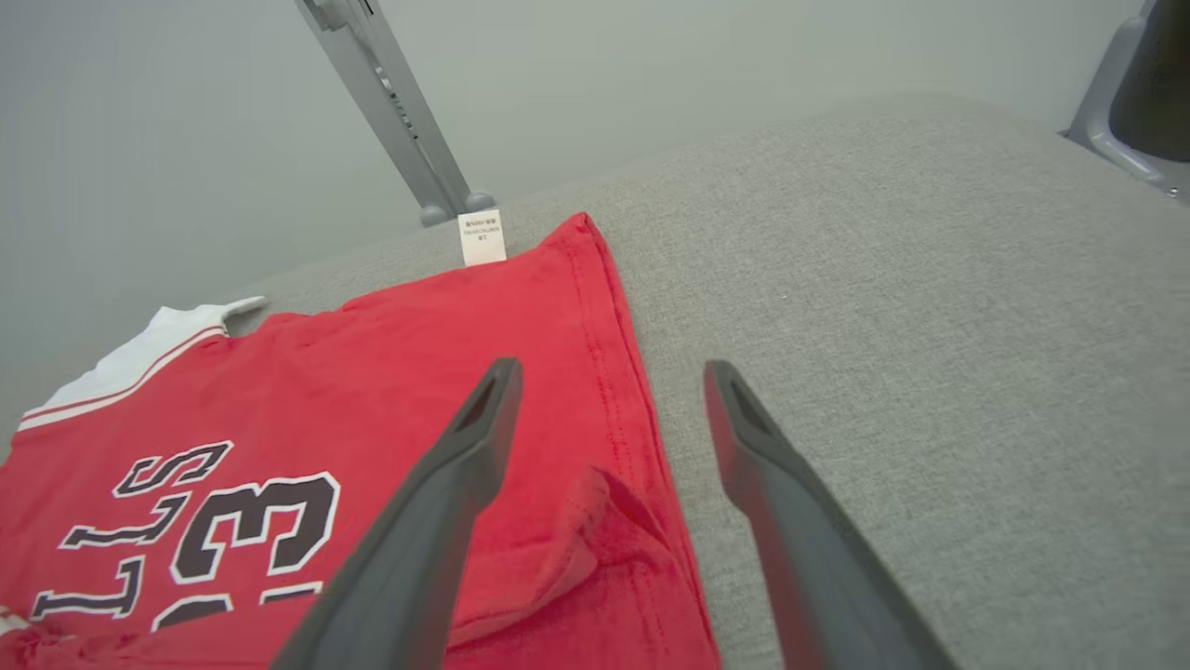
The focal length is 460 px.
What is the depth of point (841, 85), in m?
0.601
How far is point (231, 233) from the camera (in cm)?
63.5
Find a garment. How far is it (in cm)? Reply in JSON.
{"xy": [204, 471], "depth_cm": 23.0}
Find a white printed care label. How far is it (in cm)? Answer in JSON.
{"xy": [481, 234], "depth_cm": 28.4}
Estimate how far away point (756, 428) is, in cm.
8.5
